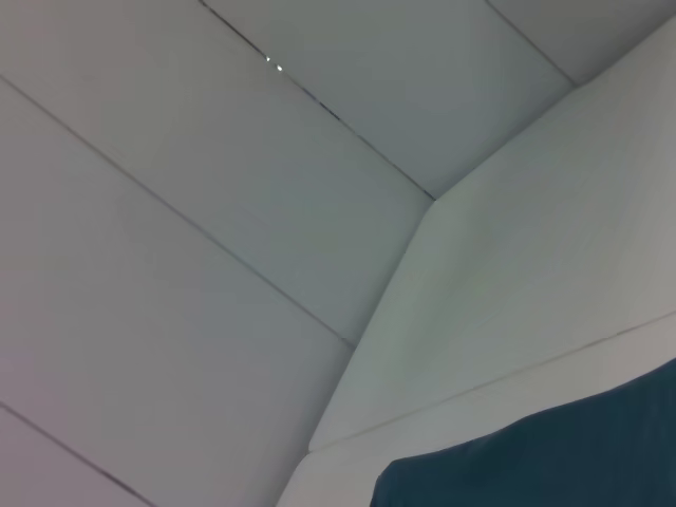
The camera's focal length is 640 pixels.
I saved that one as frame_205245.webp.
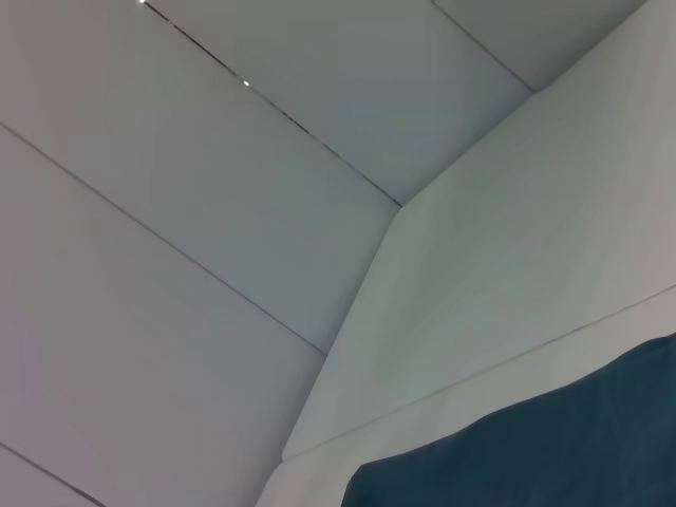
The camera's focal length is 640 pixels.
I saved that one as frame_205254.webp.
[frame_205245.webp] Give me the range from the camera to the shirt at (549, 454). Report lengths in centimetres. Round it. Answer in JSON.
{"result_cm": 48}
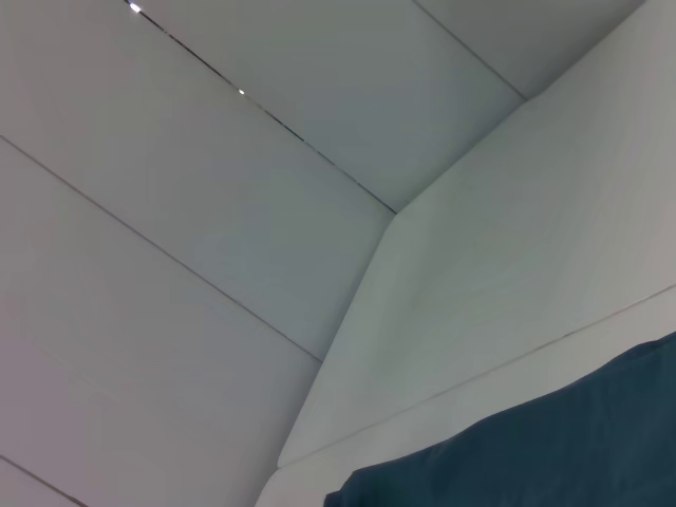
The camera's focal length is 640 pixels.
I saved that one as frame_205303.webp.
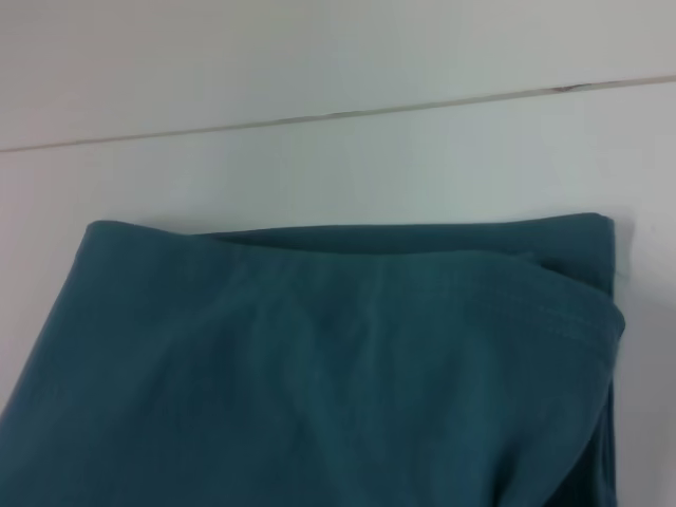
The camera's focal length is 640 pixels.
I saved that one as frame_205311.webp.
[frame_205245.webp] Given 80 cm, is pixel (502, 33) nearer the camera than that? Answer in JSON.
{"result": false}
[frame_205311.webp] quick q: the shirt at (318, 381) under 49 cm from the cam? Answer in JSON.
{"result": true}
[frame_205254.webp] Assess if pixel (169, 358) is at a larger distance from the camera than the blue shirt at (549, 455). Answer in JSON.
{"result": true}
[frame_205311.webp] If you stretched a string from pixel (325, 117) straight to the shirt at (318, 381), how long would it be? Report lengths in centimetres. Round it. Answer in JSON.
{"result_cm": 15}
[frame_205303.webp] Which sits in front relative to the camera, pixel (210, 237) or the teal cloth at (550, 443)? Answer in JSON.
{"result": "teal cloth at (550, 443)"}
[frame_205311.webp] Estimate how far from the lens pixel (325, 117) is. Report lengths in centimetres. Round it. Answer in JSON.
{"result_cm": 33}
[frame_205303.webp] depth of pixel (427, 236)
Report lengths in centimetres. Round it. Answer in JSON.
{"result_cm": 106}
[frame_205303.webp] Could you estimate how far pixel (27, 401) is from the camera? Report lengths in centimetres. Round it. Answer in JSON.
{"result_cm": 89}
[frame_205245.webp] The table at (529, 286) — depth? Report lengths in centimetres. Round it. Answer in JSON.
{"result_cm": 70}
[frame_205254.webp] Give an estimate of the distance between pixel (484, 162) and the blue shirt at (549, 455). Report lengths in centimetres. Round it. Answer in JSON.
{"result_cm": 68}
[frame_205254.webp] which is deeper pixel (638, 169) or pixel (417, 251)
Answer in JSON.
{"result": "pixel (417, 251)"}
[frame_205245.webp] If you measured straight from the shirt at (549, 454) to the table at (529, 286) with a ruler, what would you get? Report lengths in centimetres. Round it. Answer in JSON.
{"result_cm": 25}
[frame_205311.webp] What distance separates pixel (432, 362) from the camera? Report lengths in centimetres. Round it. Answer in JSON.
{"result_cm": 23}
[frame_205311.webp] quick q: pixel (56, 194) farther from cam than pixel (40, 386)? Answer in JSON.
{"result": true}
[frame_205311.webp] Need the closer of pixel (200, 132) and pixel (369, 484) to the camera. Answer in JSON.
{"result": "pixel (369, 484)"}
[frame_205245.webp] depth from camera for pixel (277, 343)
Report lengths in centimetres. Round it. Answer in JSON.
{"result_cm": 106}
